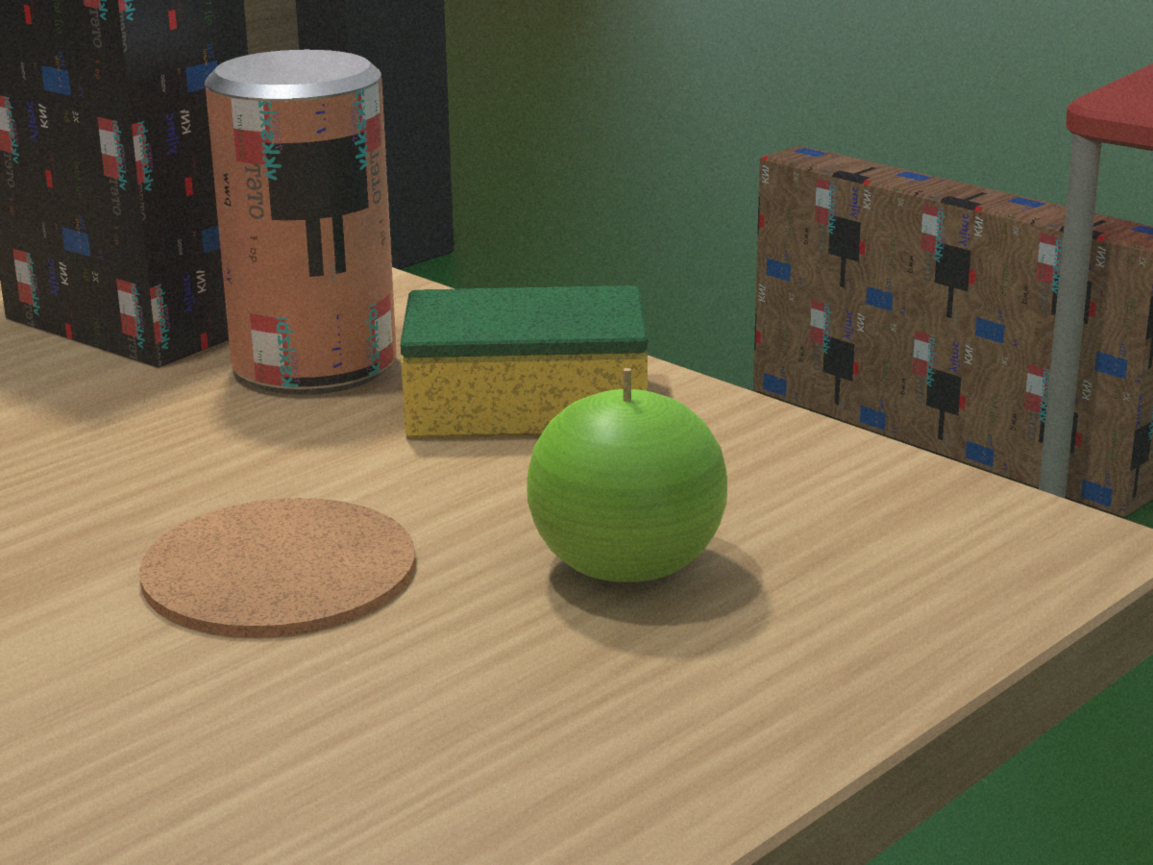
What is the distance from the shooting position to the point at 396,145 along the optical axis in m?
2.75

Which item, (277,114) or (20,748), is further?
(277,114)

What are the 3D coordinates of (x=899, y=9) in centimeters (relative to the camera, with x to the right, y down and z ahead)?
(77.7, -101.7, 453.3)

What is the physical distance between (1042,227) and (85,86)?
1.45m

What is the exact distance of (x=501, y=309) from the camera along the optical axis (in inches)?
27.92

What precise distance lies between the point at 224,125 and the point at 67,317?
0.455 feet

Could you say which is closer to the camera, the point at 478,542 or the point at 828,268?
the point at 478,542

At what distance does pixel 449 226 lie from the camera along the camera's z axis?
2.87 metres

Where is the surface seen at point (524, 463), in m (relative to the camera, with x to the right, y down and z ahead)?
(-0.019, 0.011, 0.675)

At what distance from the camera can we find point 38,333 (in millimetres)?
801

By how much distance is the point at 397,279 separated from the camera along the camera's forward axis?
85.8 centimetres

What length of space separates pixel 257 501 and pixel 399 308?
20.2 centimetres

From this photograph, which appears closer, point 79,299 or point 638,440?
point 638,440

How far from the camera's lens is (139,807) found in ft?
1.59

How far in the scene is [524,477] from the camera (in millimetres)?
664

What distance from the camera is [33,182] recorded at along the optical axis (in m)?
0.77

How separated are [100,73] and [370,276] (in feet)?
0.42

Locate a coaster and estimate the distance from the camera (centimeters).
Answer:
(277, 567), 59.6 centimeters

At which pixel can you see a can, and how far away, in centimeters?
[303,218], 70.2 centimeters
